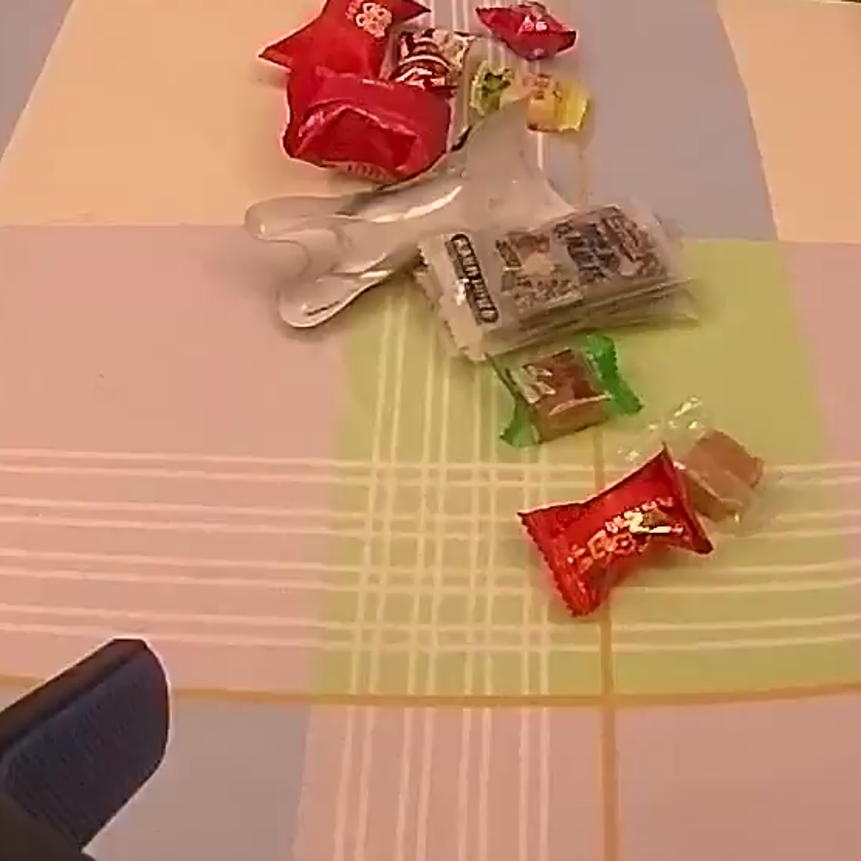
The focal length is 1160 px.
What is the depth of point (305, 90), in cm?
39.1
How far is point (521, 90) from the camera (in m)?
0.432
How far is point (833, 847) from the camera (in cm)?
26.8
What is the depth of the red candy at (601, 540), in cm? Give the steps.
True size ≈ 4.3 cm
Opposite edges: (547, 568), (686, 498)
Size in the image = √((686 - 547)² + (568 - 498)²) = 156 px
Distance from the camera = focal length × true size / size in the image = 1160 × 4.3 / 156 = 32.0 cm
